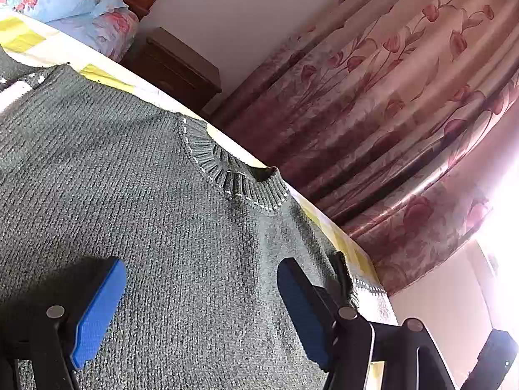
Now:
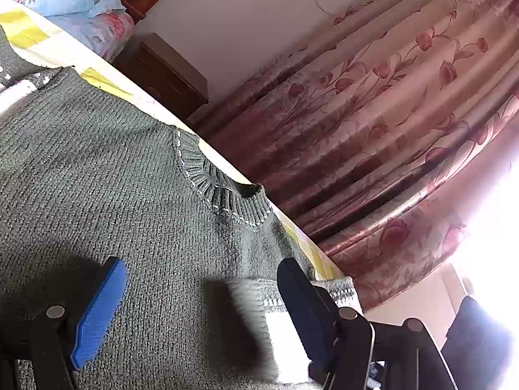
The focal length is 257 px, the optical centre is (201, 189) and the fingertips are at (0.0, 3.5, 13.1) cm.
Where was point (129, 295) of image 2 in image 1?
[133, 287]
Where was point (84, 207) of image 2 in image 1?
[84, 200]
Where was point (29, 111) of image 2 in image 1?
[24, 110]
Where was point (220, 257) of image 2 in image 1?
[235, 244]
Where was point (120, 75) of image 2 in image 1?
[121, 69]
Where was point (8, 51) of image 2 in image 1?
[2, 56]
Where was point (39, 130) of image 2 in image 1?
[36, 128]
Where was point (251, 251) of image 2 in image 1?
[268, 237]
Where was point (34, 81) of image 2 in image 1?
[28, 81]
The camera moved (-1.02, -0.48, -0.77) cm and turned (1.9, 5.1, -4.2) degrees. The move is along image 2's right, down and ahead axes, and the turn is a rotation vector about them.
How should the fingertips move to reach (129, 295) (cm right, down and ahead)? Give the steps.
In image 1: (133, 287)
Lens distortion: large, but it has little effect on this depth
Corrected for the turn = (133, 287) rotated by (-1.9, -5.1, 4.2) degrees = (99, 294)
Parallax in x = 99 - 129 = -30 px
Pixels from centre = 99 - 201 = -102 px
Depth = (focal length * move right - pixels from centre * move ahead) / parallax = (257 * (-1.02) - (-102) * (-0.77)) / (-30) = (-262.14 - 78.54) / (-30) = -340.68 / (-30) = 11.4 cm
Right of the camera ≈ -3.5 cm
Down from the camera ≈ 5.1 cm
Offset = (right, down, depth) - fingertips = (-3.5, 5.1, 11.4) - (0.0, 3.5, 13.1) = (-3.5, 1.6, -1.7) cm
If I closed now, would that point be between the fingertips? maybe
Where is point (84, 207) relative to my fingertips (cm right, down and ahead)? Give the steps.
In image 1: (84, 200)
Lens distortion: small
Corrected for the turn = (84, 200) rotated by (-1.9, -5.1, 4.2) degrees = (54, 199)
Parallax in x = 54 - 84 = -30 px
Pixels from centre = 54 - 201 = -147 px
Depth = (focal length * move right - pixels from centre * move ahead) / parallax = (257 * (-1.02) - (-147) * (-0.77)) / (-30) = (-262.14 - 113.19) / (-30) = -375.33 / (-30) = 12.5 cm
Right of the camera ≈ -6.2 cm
Down from the camera ≈ 0.9 cm
Offset = (right, down, depth) - fingertips = (-6.2, 0.9, 12.5) - (0.0, 3.5, 13.1) = (-6.2, -2.6, -0.6) cm
If I closed now, would that point be between the fingertips? no
